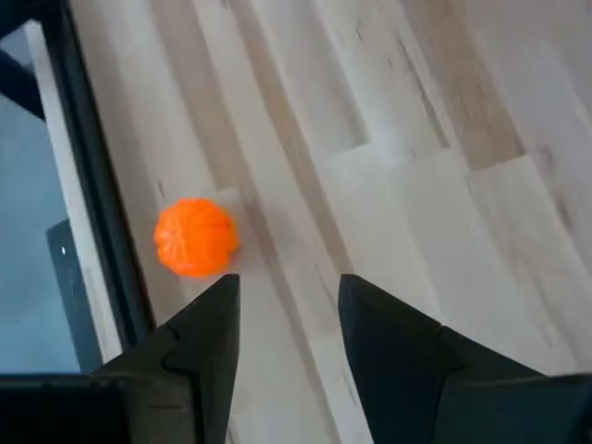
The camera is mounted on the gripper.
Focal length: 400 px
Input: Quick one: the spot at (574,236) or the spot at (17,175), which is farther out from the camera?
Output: spot at (17,175)
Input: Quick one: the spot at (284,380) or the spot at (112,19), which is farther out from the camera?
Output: spot at (112,19)
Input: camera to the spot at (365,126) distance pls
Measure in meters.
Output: 0.285
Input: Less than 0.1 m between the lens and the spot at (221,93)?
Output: Nope
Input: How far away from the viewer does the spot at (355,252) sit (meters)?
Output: 0.273
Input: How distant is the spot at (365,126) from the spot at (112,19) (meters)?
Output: 0.218
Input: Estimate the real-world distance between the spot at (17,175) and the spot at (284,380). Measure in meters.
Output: 1.246
